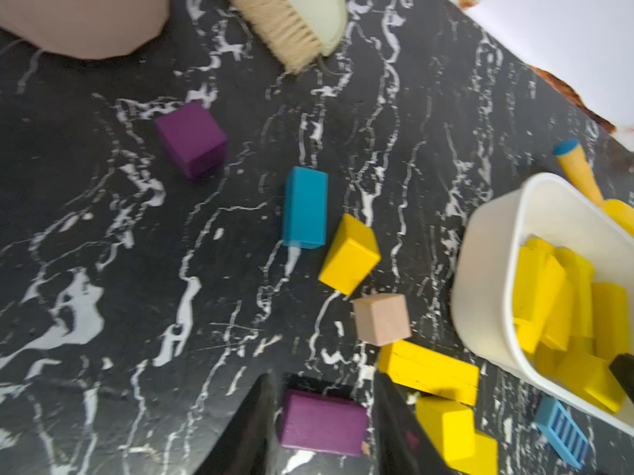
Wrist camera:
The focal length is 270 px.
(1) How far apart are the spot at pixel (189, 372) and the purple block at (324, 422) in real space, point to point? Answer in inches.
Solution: 3.6 in.
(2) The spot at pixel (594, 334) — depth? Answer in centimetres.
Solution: 25.7 cm.
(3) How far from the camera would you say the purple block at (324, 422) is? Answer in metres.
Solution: 0.181 m.
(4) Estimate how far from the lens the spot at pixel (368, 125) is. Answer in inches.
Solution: 9.8 in.
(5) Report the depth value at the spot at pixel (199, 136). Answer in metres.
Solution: 0.168 m.
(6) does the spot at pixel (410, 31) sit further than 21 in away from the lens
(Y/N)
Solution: N.
